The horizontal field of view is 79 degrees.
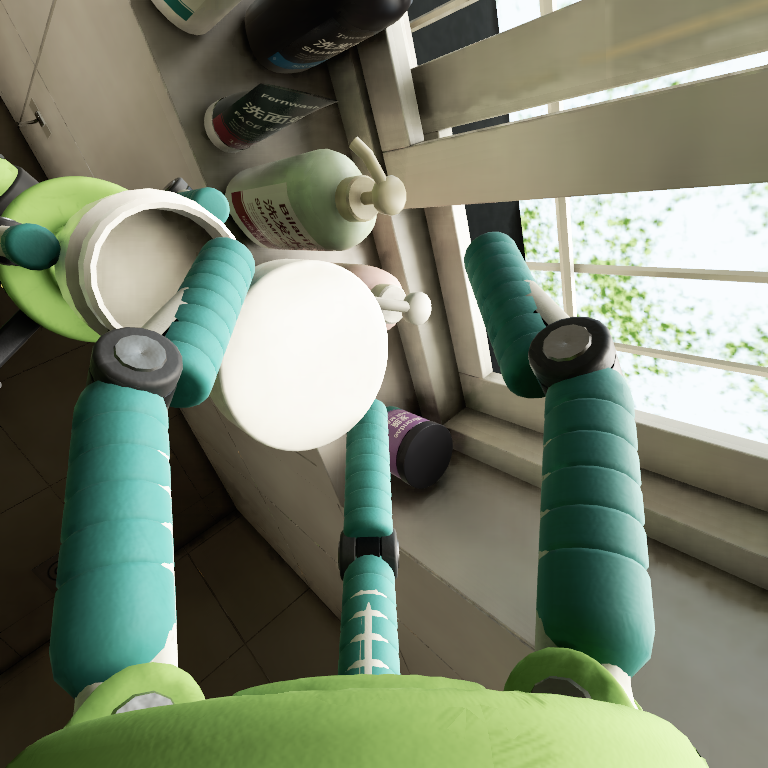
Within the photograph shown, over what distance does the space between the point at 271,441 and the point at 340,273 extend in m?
0.052

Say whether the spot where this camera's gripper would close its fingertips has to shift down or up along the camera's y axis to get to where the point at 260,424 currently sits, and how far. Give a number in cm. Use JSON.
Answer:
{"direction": "down", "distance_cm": 2.4}

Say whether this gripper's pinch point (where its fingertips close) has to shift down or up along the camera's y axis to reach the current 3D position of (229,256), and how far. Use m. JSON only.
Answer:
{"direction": "up", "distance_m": 0.018}

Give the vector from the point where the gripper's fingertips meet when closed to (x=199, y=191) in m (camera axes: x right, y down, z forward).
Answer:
(-0.060, -0.057, 0.038)

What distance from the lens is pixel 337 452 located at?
611 mm

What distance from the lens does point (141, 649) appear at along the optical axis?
0.055 metres

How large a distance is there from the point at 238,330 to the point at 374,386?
0.050m

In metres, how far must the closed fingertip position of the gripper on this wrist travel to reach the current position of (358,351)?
0.015

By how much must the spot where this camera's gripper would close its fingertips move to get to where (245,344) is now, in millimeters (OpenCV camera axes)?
(-30, 2, -9)

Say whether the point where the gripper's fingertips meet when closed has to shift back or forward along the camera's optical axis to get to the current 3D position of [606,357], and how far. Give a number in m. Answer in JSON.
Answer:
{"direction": "back", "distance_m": 0.053}

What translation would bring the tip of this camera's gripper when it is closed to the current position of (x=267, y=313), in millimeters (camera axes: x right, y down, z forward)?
(-25, -6, -7)

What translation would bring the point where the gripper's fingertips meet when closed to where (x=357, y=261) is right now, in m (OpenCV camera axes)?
(-0.026, -0.135, 0.433)

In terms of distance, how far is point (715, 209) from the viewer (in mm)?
1656

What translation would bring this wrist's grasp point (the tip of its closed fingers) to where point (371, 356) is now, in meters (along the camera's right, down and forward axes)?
(0.002, 0.004, 0.019)

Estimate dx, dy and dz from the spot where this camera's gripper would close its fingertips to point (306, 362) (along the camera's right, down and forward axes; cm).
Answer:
(-1.6, 0.6, 0.4)

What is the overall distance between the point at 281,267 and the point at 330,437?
2.10 inches

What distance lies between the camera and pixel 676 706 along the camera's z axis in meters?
0.353

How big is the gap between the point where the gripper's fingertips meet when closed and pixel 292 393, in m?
0.026

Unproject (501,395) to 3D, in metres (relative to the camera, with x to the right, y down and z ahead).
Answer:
(0.155, 0.015, 0.614)

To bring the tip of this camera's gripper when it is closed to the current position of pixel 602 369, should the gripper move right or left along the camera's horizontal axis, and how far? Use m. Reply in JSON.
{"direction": "right", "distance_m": 0.042}
